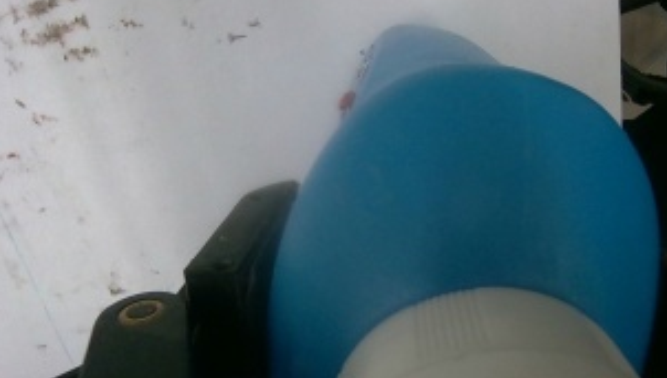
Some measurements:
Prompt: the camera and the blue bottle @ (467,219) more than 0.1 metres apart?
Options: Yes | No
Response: No

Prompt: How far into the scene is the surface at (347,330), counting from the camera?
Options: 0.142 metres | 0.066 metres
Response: 0.066 metres

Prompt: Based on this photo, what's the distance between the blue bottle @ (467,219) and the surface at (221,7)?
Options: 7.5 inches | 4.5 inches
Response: 7.5 inches

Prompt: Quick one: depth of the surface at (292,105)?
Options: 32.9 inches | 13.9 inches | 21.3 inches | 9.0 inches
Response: 9.0 inches

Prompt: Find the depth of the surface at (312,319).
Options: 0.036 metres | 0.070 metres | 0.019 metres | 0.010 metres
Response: 0.070 metres

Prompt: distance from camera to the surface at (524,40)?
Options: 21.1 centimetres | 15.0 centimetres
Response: 21.1 centimetres

